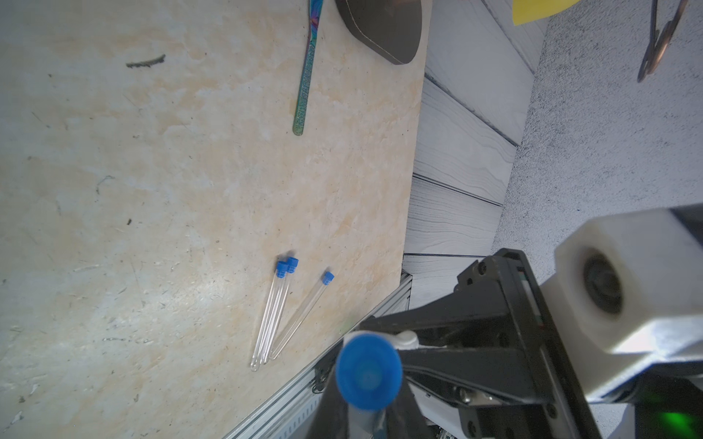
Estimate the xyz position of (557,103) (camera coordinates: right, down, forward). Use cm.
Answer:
(39.3, -24.1, 48.8)

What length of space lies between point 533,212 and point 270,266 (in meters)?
0.57

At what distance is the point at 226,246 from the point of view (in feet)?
0.95

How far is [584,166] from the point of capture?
0.48 metres

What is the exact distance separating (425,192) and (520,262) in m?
0.57

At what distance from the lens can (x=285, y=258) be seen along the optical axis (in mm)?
365

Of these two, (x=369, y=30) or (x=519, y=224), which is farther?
(x=519, y=224)

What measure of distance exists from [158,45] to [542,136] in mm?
633

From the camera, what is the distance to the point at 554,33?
0.47 metres

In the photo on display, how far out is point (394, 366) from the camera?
0.244ft

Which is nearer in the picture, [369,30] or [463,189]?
[369,30]

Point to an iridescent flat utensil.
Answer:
[307,75]

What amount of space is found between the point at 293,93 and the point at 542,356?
333 millimetres

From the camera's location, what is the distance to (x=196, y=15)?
8.45 inches

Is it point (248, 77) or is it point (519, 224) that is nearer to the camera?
point (248, 77)

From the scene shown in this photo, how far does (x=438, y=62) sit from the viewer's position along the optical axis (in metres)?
0.58

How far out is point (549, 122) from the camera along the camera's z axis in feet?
1.65

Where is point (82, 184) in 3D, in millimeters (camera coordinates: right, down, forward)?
(-211, -35, 187)
